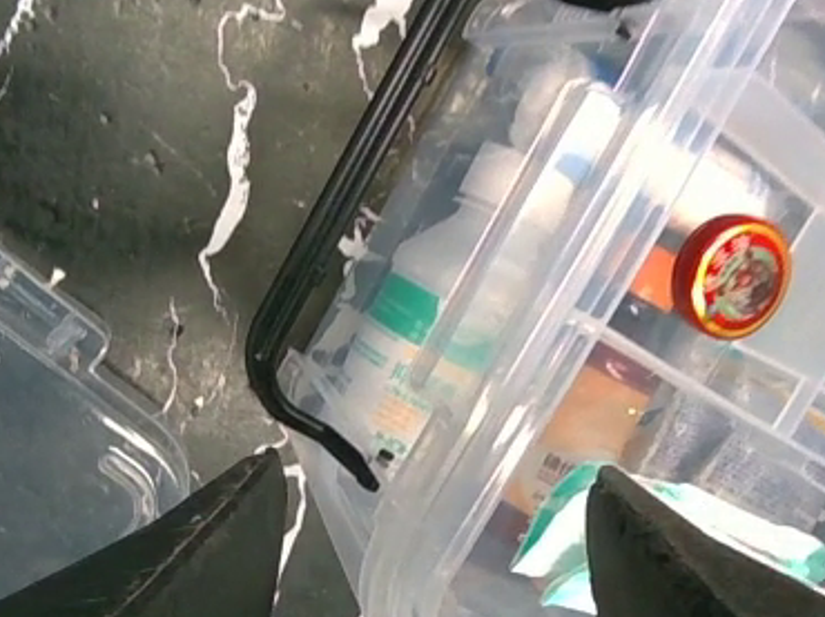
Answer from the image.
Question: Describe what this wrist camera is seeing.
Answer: A clear plastic case with a black handle sits on a dark, worn surface marked with white cracks or streaks. Inside are a white bottle with a green band on its label, a brownish bottle and other supplies, and a small round red tin rests on the tray at the top. The dark gripper fingers show at the bottom of the view, near a white and green packet.

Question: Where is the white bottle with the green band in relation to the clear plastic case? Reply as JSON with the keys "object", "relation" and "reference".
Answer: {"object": "white bottle with green band", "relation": "in", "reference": "clear plastic case"}

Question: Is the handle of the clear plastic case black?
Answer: Yes, the handle is black.

